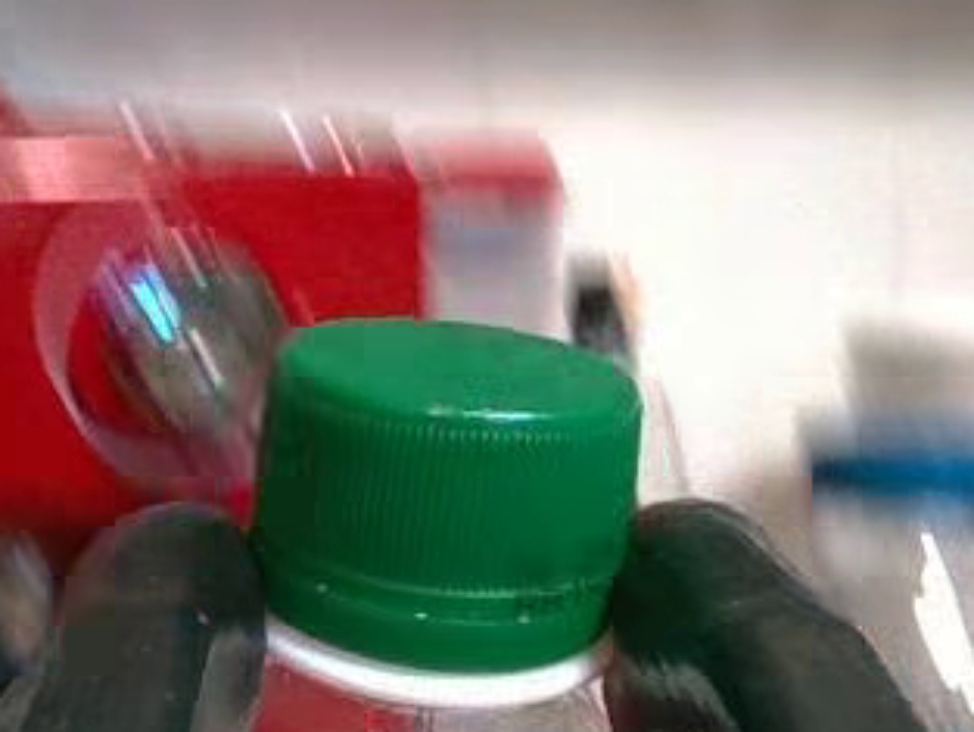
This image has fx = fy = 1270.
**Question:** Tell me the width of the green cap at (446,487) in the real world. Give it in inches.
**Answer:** ~1.0 inches

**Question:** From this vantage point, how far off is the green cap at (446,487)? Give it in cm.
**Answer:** ~8.4 centimetres

